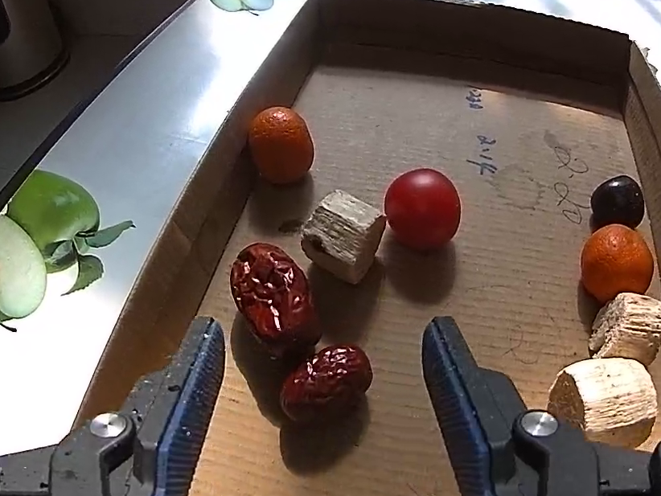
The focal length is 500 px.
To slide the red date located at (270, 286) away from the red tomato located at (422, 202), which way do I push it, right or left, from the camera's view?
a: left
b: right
a: left
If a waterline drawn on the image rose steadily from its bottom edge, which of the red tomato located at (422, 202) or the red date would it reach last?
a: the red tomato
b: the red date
a: the red tomato
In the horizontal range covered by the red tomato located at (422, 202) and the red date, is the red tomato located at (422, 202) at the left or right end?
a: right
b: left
a: right
